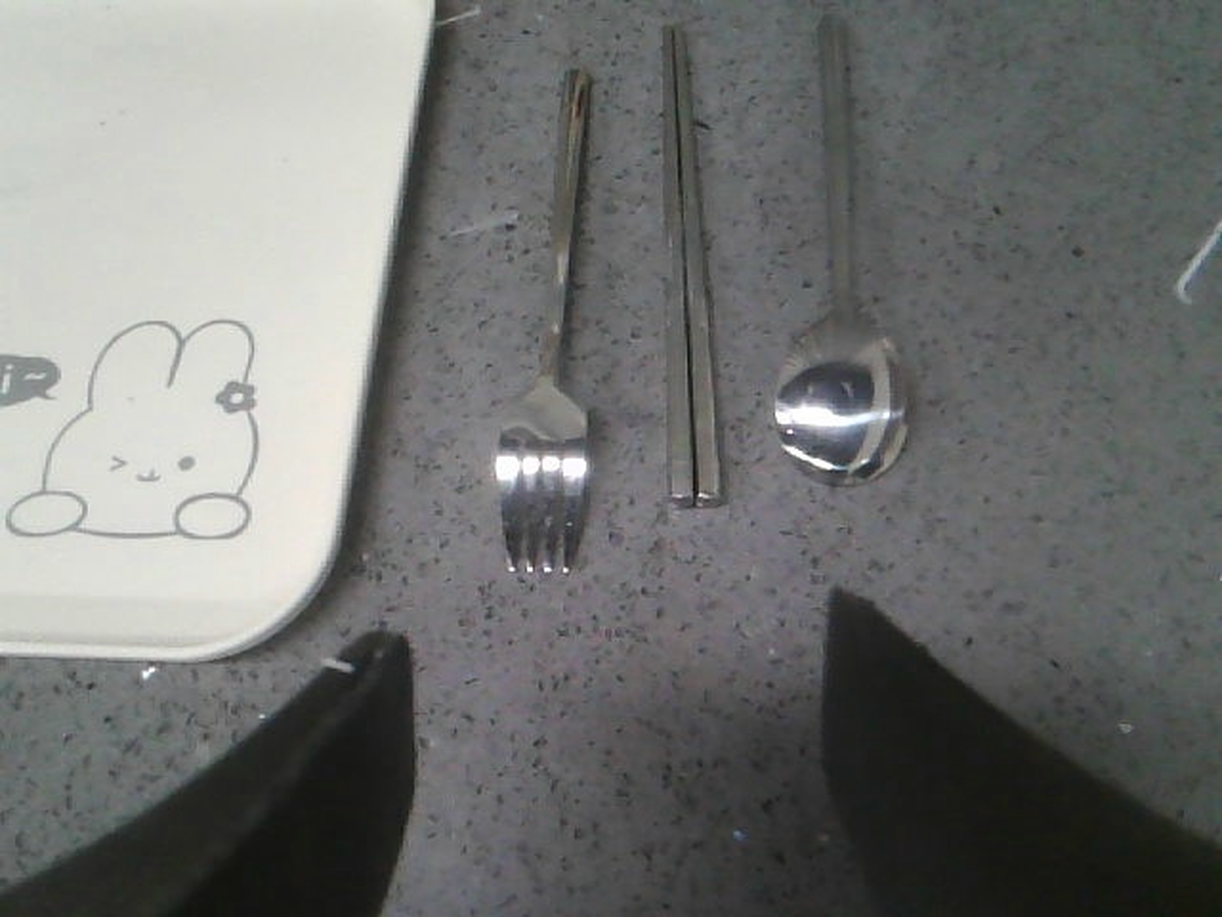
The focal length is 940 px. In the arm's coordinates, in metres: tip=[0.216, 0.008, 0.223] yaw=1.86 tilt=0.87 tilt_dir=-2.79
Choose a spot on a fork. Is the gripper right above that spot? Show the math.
Fork: at (550, 394)
Spot straight below the gripper: (665, 823)
Gap right in the picture ≈ -0.028 m
Gap up in the picture ≈ 0.116 m
Picture right, in the arm's axes = (cos(yaw), sin(yaw)) = (cos(1.86), sin(1.86)) = (-0.285, 0.958)
Picture up, in the arm's axes = (-sin(yaw), cos(yaw)) = (-0.958, -0.285)
Move = gap right · picture right + gap up · picture up = -0.028 · (-0.285, 0.958) + 0.116 · (-0.958, -0.285) = (-0.103, -0.060) m
Target = tip + move = (0.216, 0.008) + (-0.103, -0.060) = (0.113, -0.052) m
Length of the move = √((-0.103)² + (-0.060)²) = 0.119 m
Lined up (within 0.02 m)? 0.119 ≥ 0.02, so no
